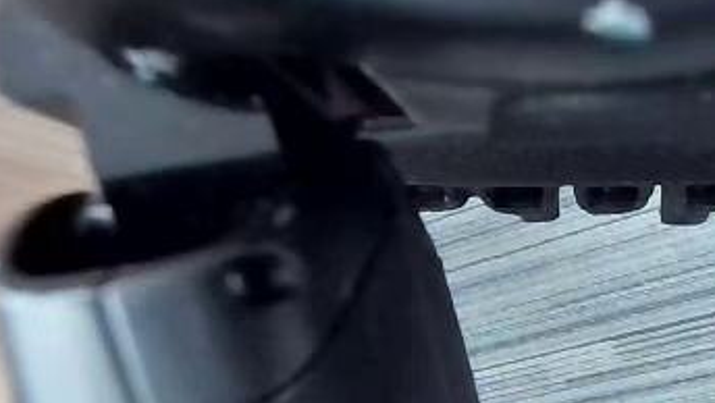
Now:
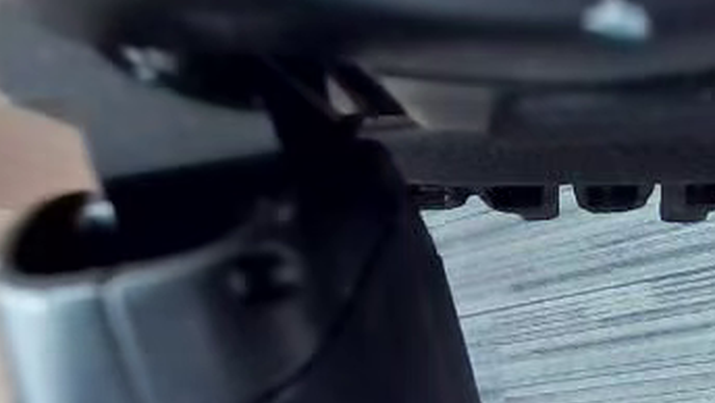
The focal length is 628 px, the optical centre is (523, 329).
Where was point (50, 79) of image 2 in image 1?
on the gripper
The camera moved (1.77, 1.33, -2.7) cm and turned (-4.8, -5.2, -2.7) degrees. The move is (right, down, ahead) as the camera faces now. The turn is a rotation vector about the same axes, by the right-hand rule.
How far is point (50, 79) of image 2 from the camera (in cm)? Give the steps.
Same point in image 1: it moves with the camera, so can't triangulate
Estimated depth: about 5.1 cm
